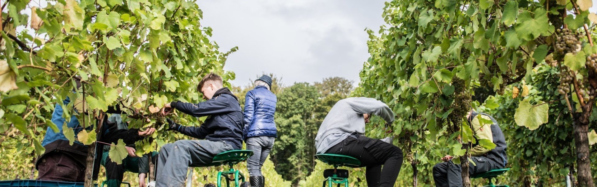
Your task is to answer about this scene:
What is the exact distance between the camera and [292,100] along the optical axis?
36.9 m

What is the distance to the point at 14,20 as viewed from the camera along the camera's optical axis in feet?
4.44

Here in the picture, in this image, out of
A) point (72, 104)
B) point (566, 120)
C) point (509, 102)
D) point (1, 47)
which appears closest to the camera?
point (1, 47)

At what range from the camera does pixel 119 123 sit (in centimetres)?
420

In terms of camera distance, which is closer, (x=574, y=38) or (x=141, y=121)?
(x=574, y=38)

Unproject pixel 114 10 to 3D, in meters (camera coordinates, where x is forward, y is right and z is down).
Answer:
(2.90, -1.33, -0.60)

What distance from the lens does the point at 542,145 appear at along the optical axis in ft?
20.4

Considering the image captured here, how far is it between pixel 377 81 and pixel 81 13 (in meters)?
4.47

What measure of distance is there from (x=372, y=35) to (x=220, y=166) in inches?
147

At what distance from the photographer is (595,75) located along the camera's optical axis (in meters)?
1.63

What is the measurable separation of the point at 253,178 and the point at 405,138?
1687 mm

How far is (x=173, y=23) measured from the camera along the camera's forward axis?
3.66m

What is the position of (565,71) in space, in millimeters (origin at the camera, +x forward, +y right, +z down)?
(1635, 1089, -90)

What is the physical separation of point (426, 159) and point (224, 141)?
3.36m

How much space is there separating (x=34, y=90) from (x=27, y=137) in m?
1.10

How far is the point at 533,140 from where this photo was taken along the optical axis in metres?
6.46

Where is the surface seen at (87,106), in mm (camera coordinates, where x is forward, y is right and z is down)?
(2365, -1245, 74)

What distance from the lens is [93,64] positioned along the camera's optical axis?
1.98 metres

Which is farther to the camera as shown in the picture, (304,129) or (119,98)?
(304,129)

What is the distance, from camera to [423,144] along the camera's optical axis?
177 inches

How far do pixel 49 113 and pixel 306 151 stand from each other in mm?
31058

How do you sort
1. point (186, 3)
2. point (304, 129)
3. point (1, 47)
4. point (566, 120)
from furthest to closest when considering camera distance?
1. point (304, 129)
2. point (566, 120)
3. point (186, 3)
4. point (1, 47)

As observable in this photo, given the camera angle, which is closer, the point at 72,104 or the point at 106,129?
the point at 72,104
